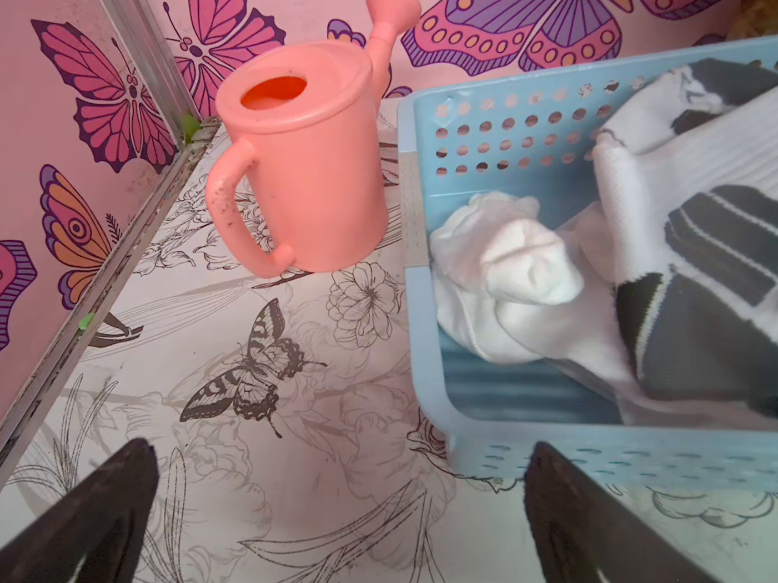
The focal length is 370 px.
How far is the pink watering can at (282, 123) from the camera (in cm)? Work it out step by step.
Real size ≈ 9.3 cm
Edge pixels: (218, 113), (377, 139)
Size in pixels = √((377 - 218)² + (139 - 113)²) = 161 px
Distance from the camera = focal length × real size / size in pixels = 370 × 9.3 / 161 = 21.4 cm
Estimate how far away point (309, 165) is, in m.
0.21
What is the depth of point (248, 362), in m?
0.24
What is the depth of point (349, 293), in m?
0.26
